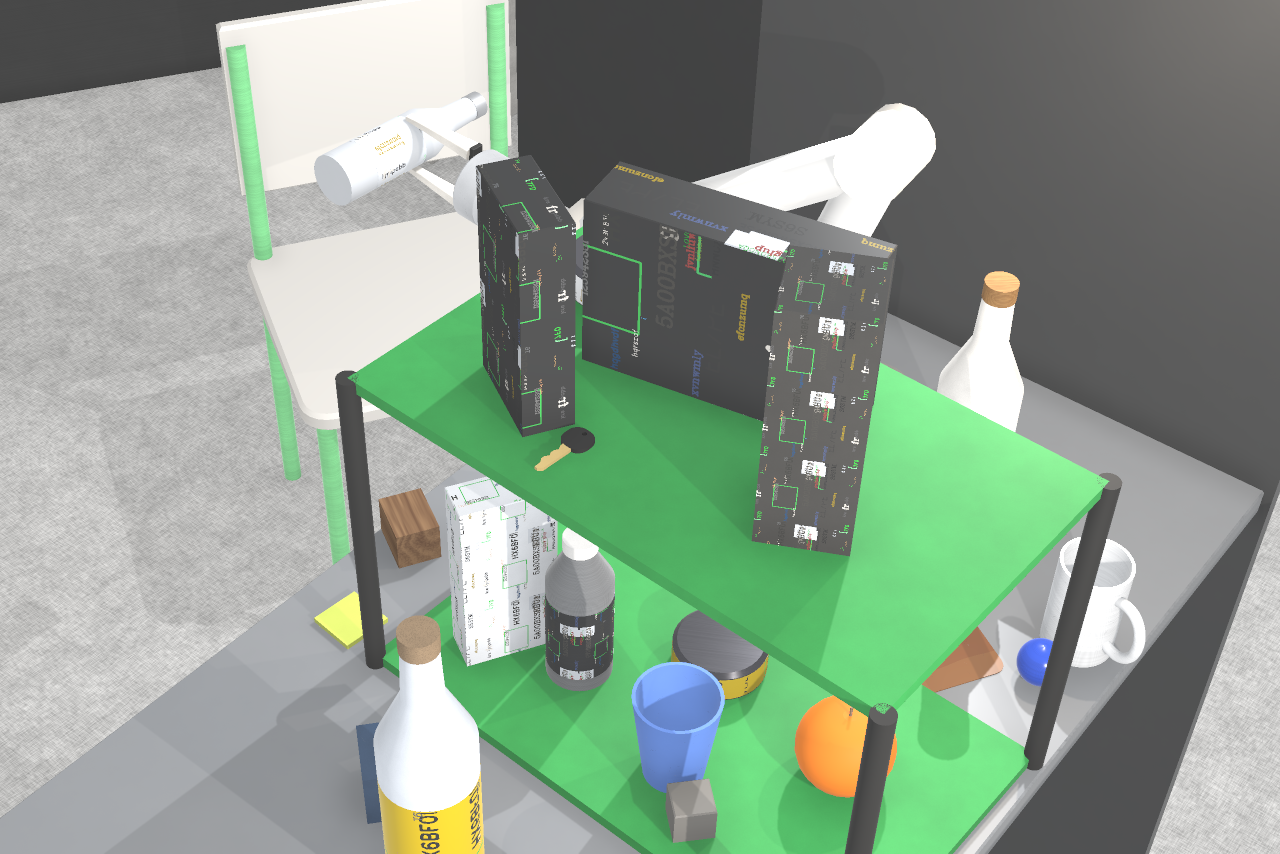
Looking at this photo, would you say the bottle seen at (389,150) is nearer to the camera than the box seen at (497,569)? No
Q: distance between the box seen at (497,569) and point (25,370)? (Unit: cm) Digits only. 200
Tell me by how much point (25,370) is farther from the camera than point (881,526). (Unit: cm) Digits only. 197
